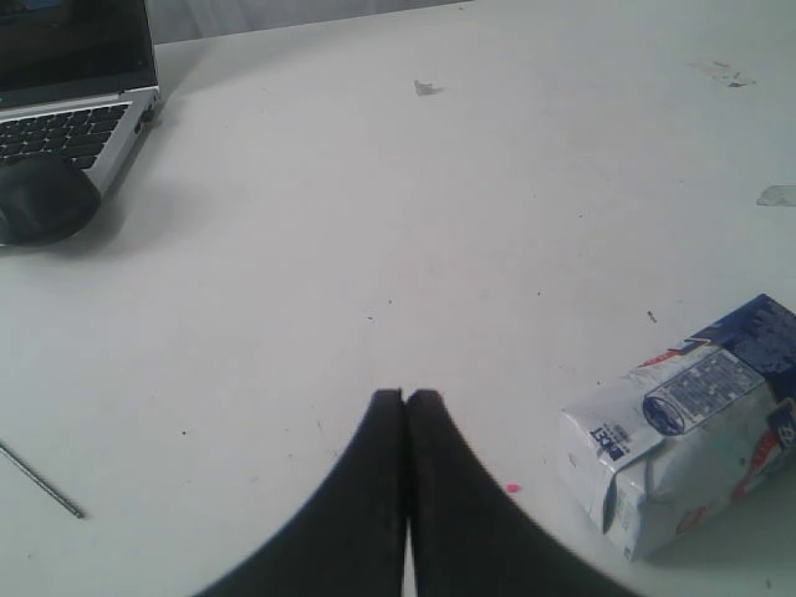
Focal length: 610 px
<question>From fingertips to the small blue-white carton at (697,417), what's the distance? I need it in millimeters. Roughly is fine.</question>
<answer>~119 mm</answer>
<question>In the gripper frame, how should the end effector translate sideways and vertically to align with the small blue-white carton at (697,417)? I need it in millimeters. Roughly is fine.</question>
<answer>right: 93 mm, down: 39 mm</answer>
